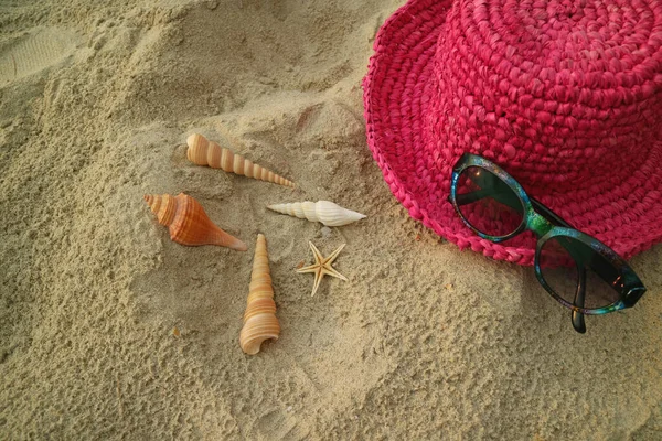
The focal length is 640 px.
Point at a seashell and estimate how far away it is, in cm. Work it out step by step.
Position in the image: (259, 303)
Edges: (256, 353), (263, 235)
Size in pixels = sqrt((263 - 256)^2 + (353 - 235)^2) = 118 px
True size ≈ 7.4 cm
Depth = focal length * true size / size in pixels = 640 * 7.4 / 118 = 40.1 cm
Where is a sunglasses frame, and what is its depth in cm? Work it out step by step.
Position in the image: (546, 233)
Edges: (456, 162), (634, 303)
Size in pixels = sqrt((634 - 456)^2 + (303 - 162)^2) = 227 px
True size ≈ 13.3 cm
Depth = focal length * true size / size in pixels = 640 * 13.3 / 227 = 37.5 cm
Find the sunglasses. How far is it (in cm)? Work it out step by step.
Position in the image: (555, 246)
Edges: (454, 169), (632, 305)
Size in pixels = sqrt((632 - 454)^2 + (305 - 169)^2) = 224 px
True size ≈ 13.5 cm
Depth = focal length * true size / size in pixels = 640 * 13.5 / 224 = 38.6 cm
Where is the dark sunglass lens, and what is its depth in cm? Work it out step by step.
Position in the image: (578, 272)
Edges: (543, 245), (615, 301)
Size in pixels = sqrt((615 - 543)^2 + (301 - 245)^2) = 91 px
True size ≈ 5.4 cm
Depth = focal length * true size / size in pixels = 640 * 5.4 / 91 = 38.0 cm
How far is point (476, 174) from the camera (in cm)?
38.7
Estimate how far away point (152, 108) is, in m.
0.491
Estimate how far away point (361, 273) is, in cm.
42.6
